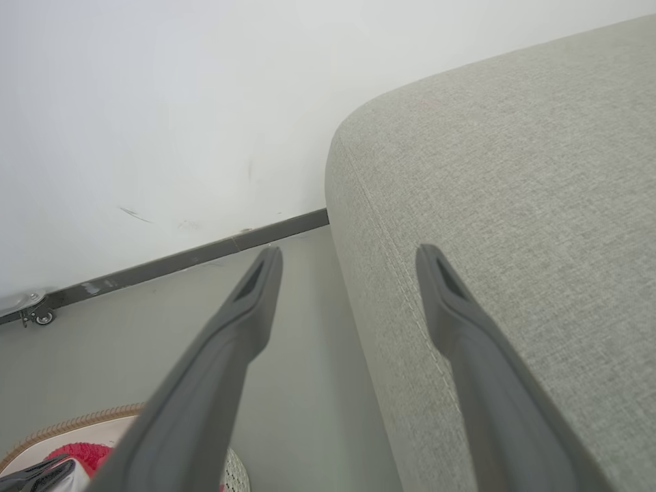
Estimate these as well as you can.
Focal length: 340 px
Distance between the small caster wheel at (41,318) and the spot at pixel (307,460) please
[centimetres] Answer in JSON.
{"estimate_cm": 72.9}
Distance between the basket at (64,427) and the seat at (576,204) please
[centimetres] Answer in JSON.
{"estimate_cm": 54.9}
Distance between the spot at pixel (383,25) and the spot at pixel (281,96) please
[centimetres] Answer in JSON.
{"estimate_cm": 20.8}
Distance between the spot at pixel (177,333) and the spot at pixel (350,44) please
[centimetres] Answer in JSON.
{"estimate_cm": 62.6}
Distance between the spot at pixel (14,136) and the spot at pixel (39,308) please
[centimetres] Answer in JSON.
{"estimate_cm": 40.8}
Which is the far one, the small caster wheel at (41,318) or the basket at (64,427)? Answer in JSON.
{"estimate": "small caster wheel"}
